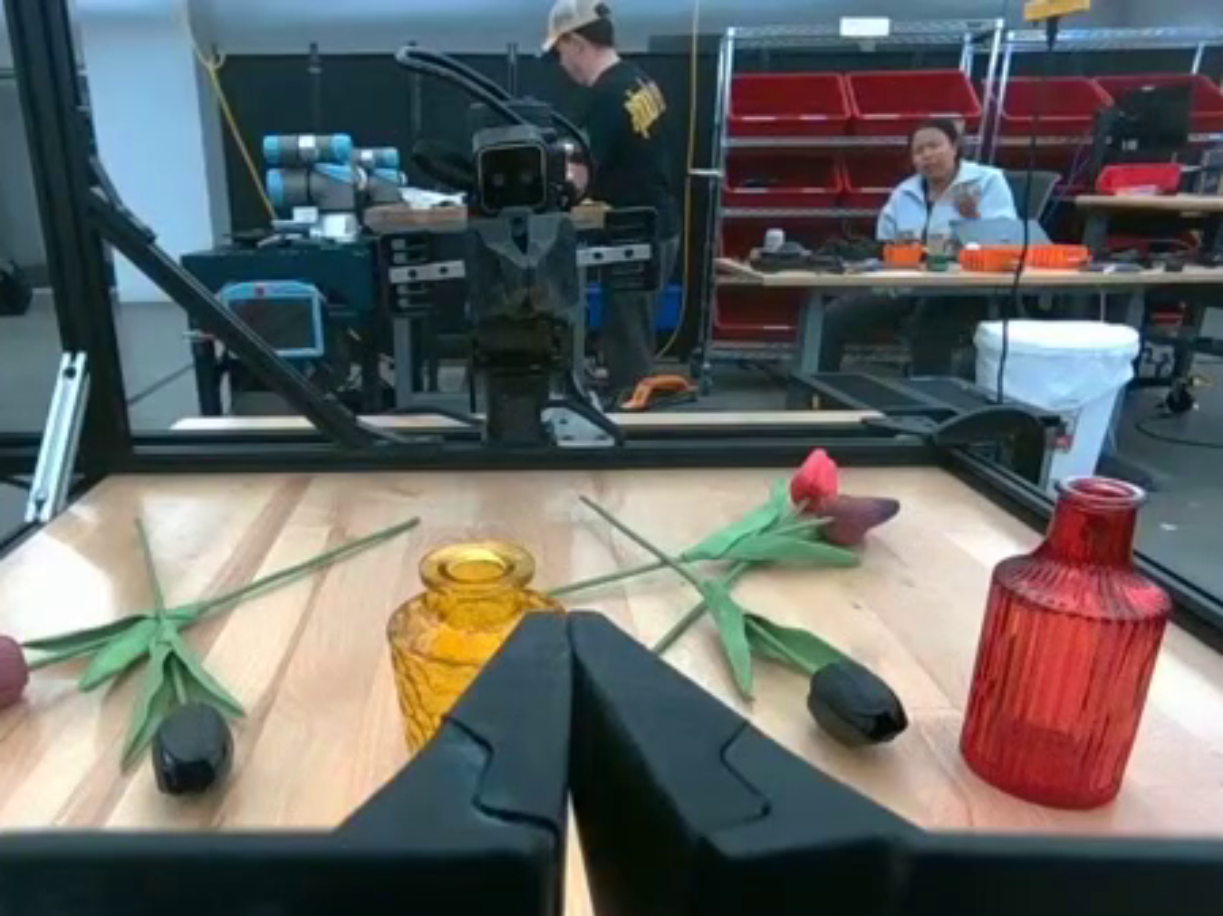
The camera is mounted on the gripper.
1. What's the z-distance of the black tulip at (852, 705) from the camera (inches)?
14.8 in
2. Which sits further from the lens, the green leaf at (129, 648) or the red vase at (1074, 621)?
The green leaf
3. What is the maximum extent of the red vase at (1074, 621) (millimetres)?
130 mm
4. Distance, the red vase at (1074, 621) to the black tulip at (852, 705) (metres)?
0.091 m
